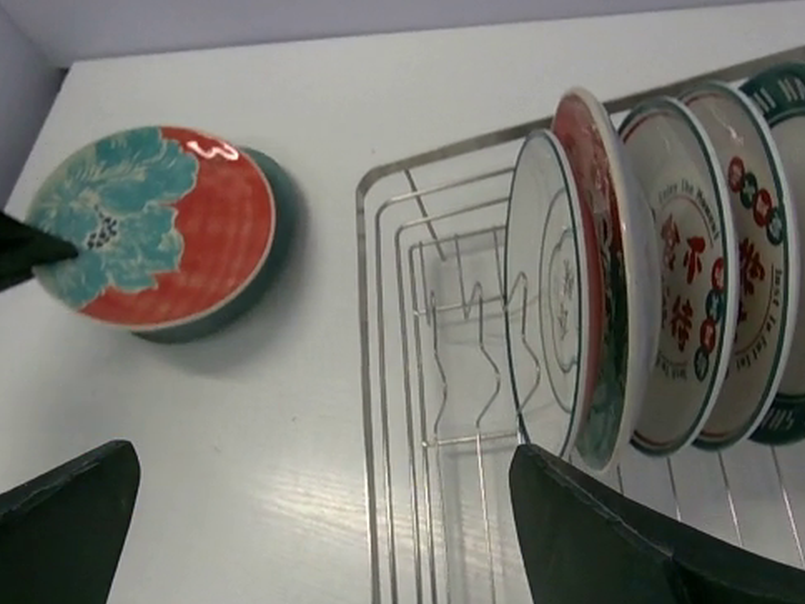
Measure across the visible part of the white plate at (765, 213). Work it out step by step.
Physical span: about 15.9 cm
Opposite edges: (738, 91), (749, 433)
Span in the image = sqrt((749 - 738)^2 + (433 - 91)^2) = 342 px
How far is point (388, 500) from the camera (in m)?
0.495
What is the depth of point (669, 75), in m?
0.531
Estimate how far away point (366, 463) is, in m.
0.507
